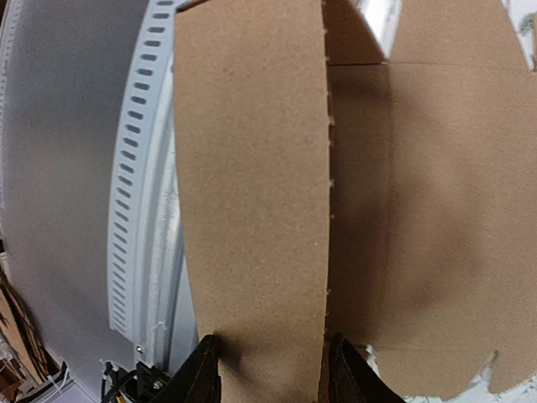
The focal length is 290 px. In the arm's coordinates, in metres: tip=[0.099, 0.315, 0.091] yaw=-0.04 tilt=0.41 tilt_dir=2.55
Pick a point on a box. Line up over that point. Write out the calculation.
Box: at (358, 189)
Where the gripper would land: (273, 347)
Gap right in the image ≈ 0.021 m
Gap up in the image ≈ 0.043 m
Image right, in the arm's axes = (cos(yaw), sin(yaw)) = (cos(-0.04), sin(-0.04)) = (0.999, -0.040)
Image up, in the arm's axes = (-sin(yaw), cos(yaw)) = (0.040, 0.999)
Move = gap right * image right + gap up * image up = 0.021 * (0.999, -0.040) + 0.043 * (0.040, 0.999) = (0.023, 0.042) m
New position = tip + move = (0.099, 0.315) + (0.023, 0.042) = (0.122, 0.357) m
Length of the move = sqrt(0.023^2 + 0.042^2) = 0.048 m
Lined up before the move (within 0.02 m)? 0.048 >= 0.02, so no
